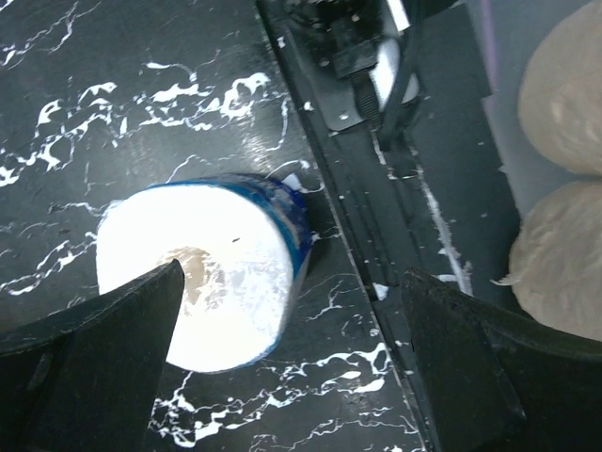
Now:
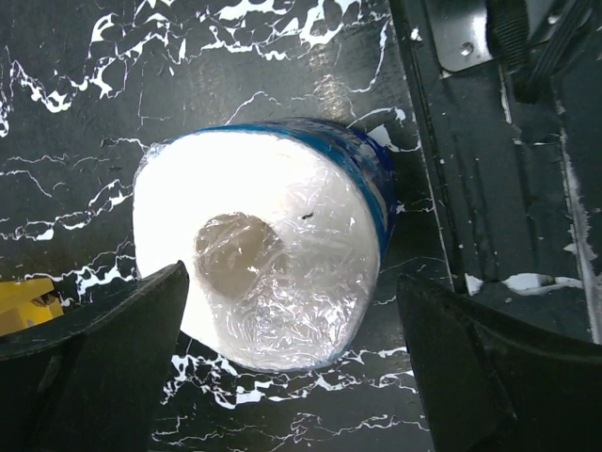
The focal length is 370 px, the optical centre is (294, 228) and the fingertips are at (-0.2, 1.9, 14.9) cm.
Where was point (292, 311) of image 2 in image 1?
[233, 314]
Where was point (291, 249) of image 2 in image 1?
[226, 265]
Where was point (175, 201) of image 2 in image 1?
[134, 243]
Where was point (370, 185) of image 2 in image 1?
[280, 216]
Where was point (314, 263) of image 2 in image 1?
[244, 275]
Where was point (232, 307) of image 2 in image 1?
[187, 318]
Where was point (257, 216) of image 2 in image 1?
[197, 247]
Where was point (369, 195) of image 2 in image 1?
[279, 221]
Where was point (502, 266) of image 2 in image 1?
[399, 272]
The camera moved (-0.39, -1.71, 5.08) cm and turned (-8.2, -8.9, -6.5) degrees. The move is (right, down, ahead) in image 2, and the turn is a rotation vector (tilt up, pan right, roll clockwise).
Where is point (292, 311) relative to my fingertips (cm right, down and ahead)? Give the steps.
In image 1: (233, 314)
Lens distortion: small
Corrected for the turn = (233, 314) rotated by (8.2, 8.9, 6.5) degrees = (286, 255)
Parallax in y = 255 − 311 = -56 px
Pixels from centre = 255 − 228 = 27 px
Depth = (focal length × move down − pixels from centre × move ahead) ÷ parallax = (370 × (-1.71) − 27 × 5.08) ÷ (-56) = (-632.7 − 137.16) ÷ (-56) = -769.86 ÷ (-56) = 13.7 cm
Right of the camera = (x − centre x) × depth ÷ focal length = (292 − 294) × 13.7 ÷ 370 = -0.1 cm
Down from the camera = (y − centre y) × depth ÷ focal length = (311 − 228) × 13.7 ÷ 370 = 3.1 cm
Offset = (right, down, depth) − fingertips = (-0.1, 3.1, 13.7) − (-0.2, 1.9, 14.9) = (0.1, 1.2, -1.2) cm
Would the fingertips close on that exact spot? yes
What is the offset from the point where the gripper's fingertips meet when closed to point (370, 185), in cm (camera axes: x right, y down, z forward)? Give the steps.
In image 1: (280, 216)
Lens distortion: small
Corrected for the turn = (280, 216) rotated by (8.2, 8.9, 6.5) degrees = (342, 164)
Parallax in x = 342 − 370 = -28 px
Pixels from centre = 342 − 294 = 48 px
Depth = (focal length × move right − pixels from centre × move ahead) ÷ parallax = (370 × (-0.39) − 48 × 5.08) ÷ (-28) = (-144.3 − 243.84) ÷ (-28) = -388.14 ÷ (-28) = 13.9 cm
Right of the camera = (x − centre x) × depth ÷ focal length = (370 − 294) × 13.9 ÷ 370 = 2.9 cm
Down from the camera = (y − centre y) × depth ÷ focal length = (185 − 228) × 13.9 ÷ 370 = -1.6 cm
Offset = (right, down, depth) − fingertips = (2.9, -1.6, 13.9) − (-0.2, 1.9, 14.9) = (3.1, -3.5, -1.0) cm
Would the fingertips close on that exact spot? no
